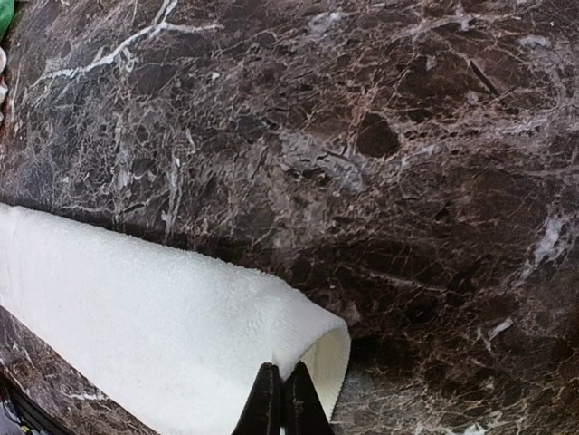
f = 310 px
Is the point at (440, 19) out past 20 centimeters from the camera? No
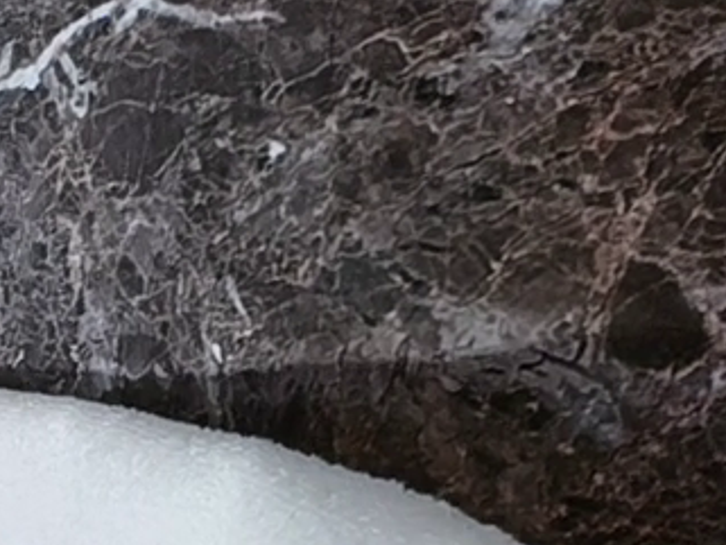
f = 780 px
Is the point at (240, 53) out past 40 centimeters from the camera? No
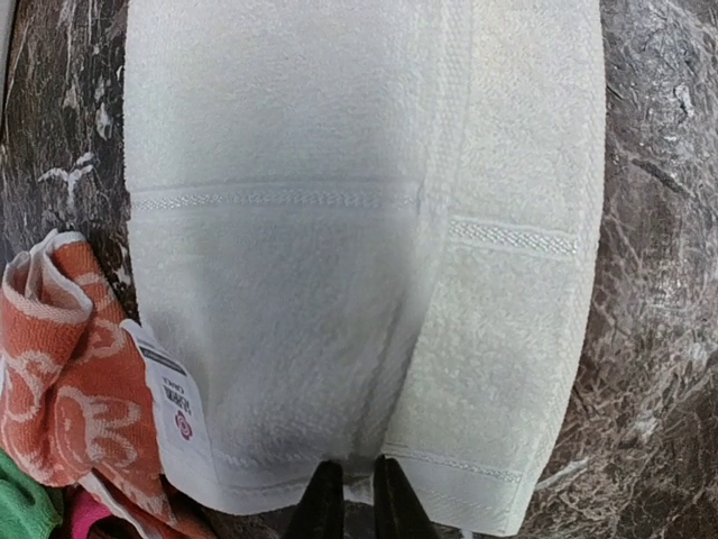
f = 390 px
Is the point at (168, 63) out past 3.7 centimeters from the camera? Yes
